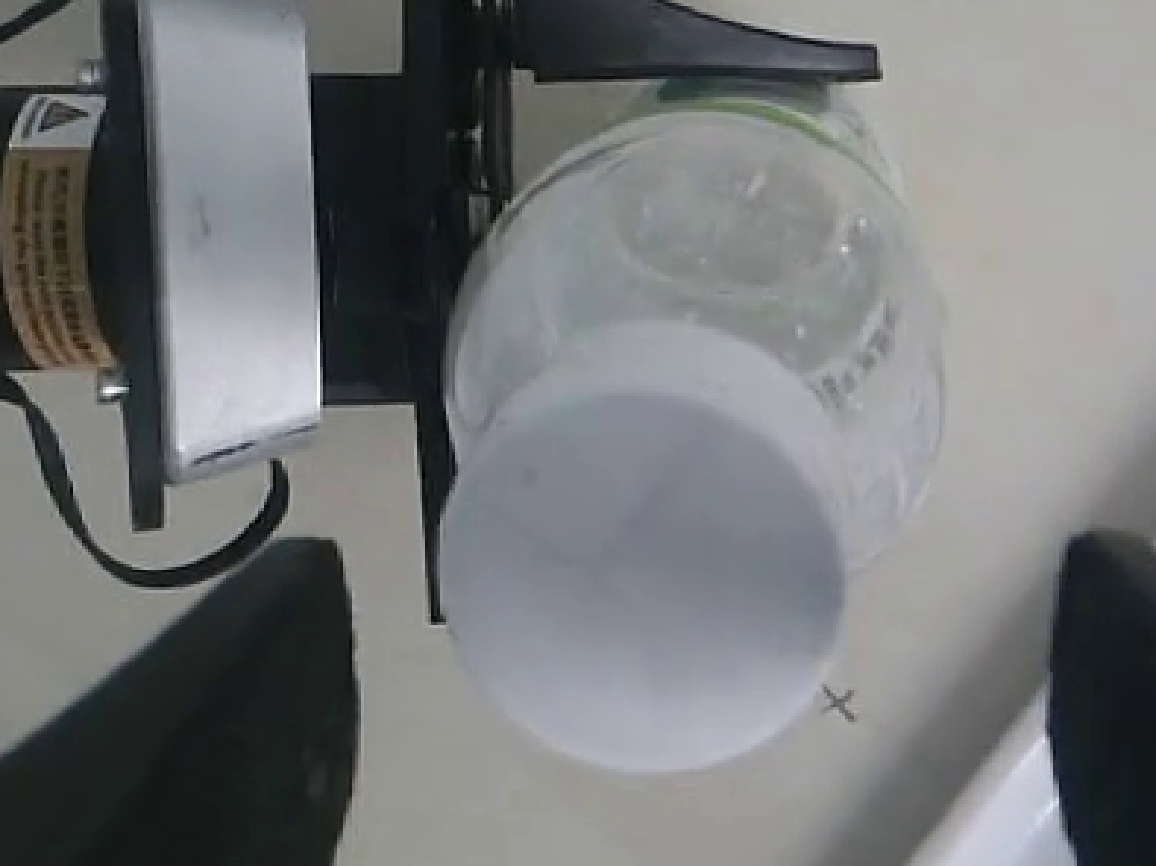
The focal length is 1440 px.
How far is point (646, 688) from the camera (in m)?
0.127
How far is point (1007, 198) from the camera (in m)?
0.345
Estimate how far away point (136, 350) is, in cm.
21.0
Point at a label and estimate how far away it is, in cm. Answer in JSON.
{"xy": [54, 136], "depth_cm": 27.1}
